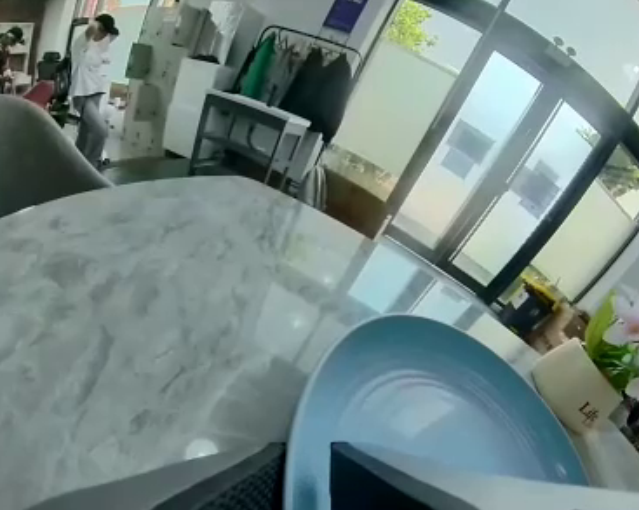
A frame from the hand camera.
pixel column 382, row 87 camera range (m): 2.6
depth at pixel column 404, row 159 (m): 2.7
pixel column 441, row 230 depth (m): 2.8
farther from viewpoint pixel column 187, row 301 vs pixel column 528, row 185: pixel column 528, row 185
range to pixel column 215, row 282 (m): 0.2
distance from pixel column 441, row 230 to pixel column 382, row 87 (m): 1.6
